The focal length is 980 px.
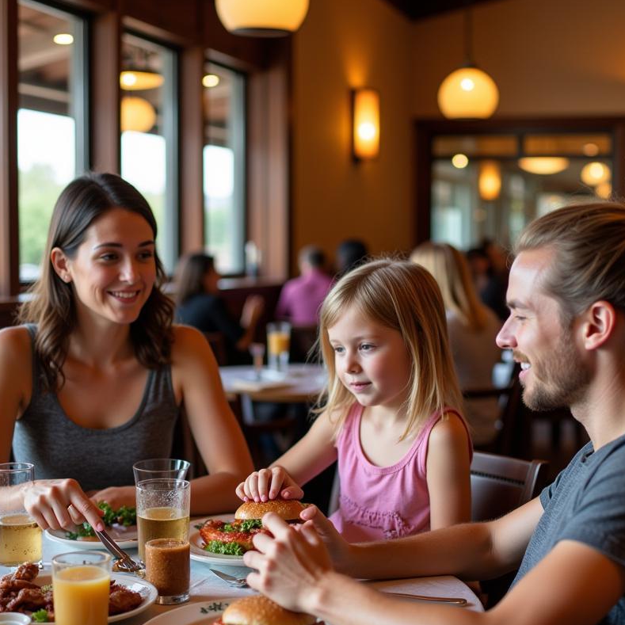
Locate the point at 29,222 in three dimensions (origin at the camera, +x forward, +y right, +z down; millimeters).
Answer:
(4806, -1371, -437)

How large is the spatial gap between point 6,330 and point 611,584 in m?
1.60

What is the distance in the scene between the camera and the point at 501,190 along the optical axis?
1039cm

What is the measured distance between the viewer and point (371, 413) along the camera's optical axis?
222 cm

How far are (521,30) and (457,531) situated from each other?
29.4 feet

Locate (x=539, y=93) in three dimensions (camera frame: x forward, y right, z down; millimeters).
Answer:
(9894, 2292, -2211)

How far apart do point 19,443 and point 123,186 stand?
673 mm

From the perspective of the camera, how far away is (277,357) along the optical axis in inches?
184

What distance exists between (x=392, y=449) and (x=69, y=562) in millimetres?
956

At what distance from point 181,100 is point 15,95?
6.76ft

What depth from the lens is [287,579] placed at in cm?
127

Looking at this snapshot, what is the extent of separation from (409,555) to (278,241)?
19.2ft

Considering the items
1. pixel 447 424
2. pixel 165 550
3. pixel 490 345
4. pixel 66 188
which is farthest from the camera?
pixel 490 345

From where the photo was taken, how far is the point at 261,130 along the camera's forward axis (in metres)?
7.38

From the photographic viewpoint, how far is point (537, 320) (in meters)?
1.41

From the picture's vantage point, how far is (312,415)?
4.04 meters

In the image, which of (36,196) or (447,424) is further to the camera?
(36,196)

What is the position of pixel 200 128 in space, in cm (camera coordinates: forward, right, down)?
(641, -73, -119)

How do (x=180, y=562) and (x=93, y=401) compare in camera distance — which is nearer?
(x=180, y=562)

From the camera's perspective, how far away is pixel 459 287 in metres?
4.33

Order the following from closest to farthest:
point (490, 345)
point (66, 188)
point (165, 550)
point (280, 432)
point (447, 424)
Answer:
point (165, 550), point (447, 424), point (66, 188), point (490, 345), point (280, 432)

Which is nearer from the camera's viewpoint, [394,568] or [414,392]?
[394,568]

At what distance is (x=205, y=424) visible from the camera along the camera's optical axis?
241 centimetres
